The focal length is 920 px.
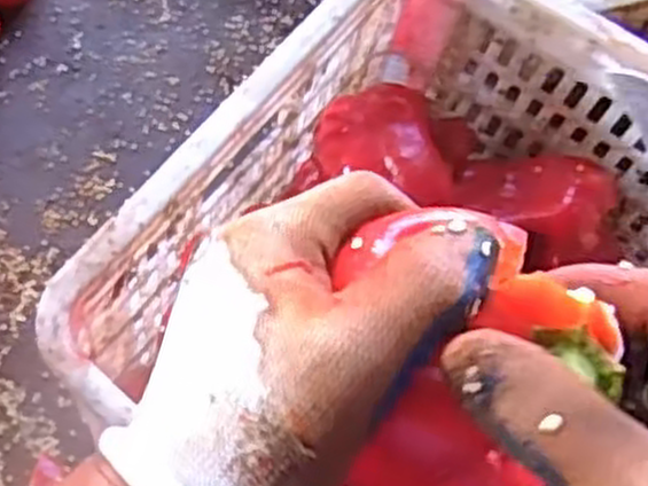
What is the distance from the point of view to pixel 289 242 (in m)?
0.30

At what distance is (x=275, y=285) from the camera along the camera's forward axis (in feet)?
0.94

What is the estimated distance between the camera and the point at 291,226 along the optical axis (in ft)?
0.98

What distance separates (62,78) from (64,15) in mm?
73

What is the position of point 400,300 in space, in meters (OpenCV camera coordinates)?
(0.021, 0.016, 0.271)

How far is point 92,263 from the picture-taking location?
1.466 ft

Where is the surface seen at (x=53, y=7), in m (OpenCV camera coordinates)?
(-0.259, -0.226, 0.839)

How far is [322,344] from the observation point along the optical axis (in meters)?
0.27

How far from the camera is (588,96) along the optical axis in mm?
581

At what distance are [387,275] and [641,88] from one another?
328 millimetres

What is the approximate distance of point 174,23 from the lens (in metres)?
0.84

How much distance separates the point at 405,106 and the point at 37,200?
1.136 feet

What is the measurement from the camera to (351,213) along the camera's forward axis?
31.3 centimetres

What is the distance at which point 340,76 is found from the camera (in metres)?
0.62

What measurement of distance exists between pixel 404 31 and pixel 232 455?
1.395ft

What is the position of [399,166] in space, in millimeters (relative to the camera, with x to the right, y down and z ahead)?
(45, -48, 573)
